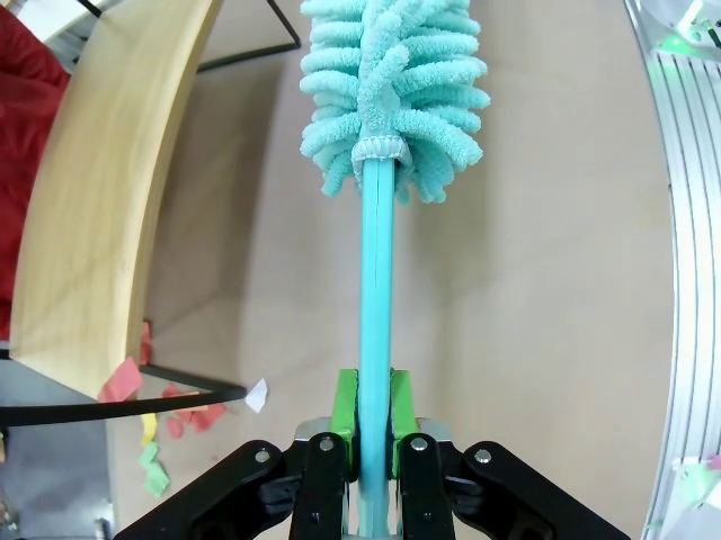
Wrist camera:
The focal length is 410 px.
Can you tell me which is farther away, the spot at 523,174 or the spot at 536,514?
the spot at 523,174
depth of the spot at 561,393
30.8 cm
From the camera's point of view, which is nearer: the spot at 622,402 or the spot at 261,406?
the spot at 622,402
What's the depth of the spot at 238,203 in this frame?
42.3 cm
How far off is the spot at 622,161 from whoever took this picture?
32.0 cm
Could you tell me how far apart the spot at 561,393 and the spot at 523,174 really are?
19.5 cm
